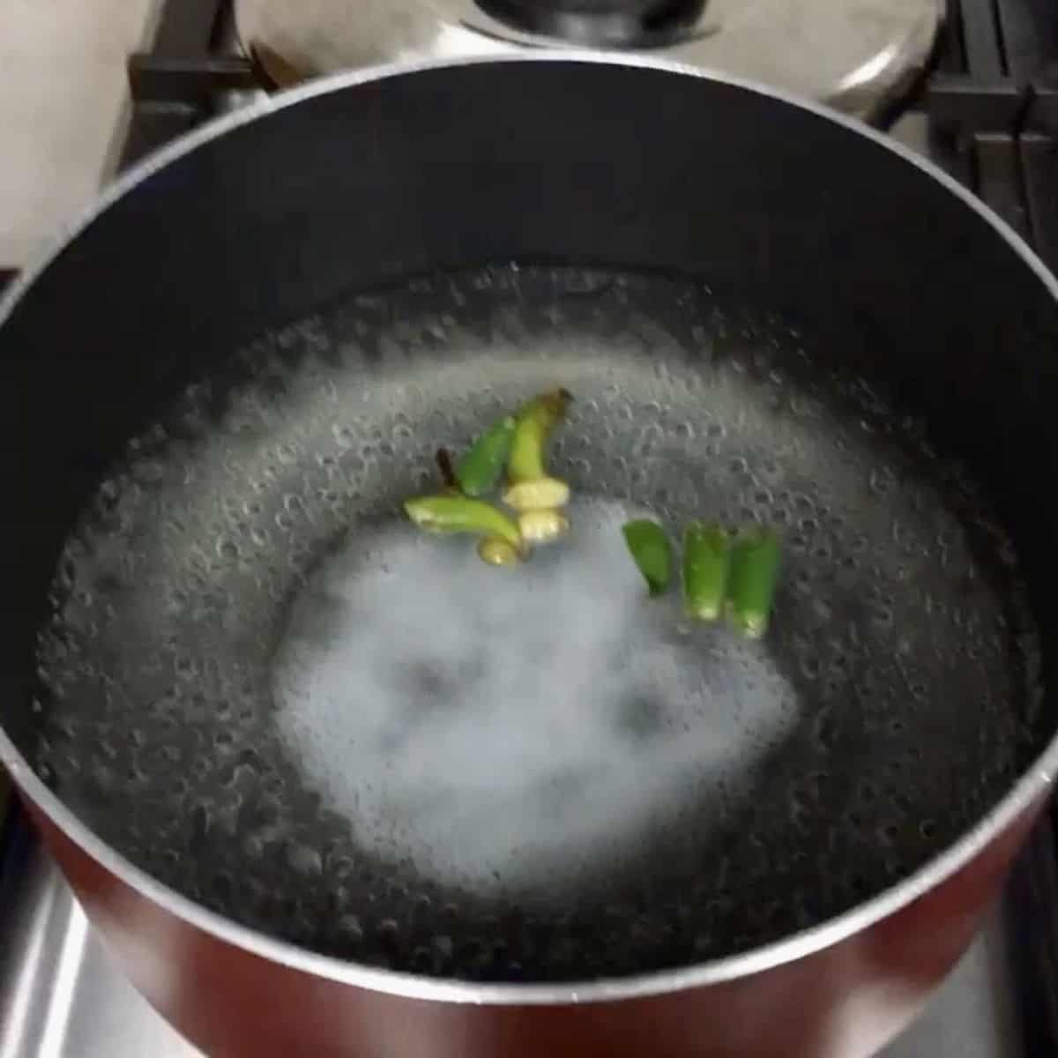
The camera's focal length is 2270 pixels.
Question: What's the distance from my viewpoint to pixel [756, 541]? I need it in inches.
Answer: 16.8 in.

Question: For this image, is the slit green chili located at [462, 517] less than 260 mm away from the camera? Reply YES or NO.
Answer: NO.

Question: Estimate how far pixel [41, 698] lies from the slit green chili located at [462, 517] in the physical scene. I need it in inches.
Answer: 3.4 in.

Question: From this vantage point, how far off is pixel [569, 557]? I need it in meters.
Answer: 0.431 m.

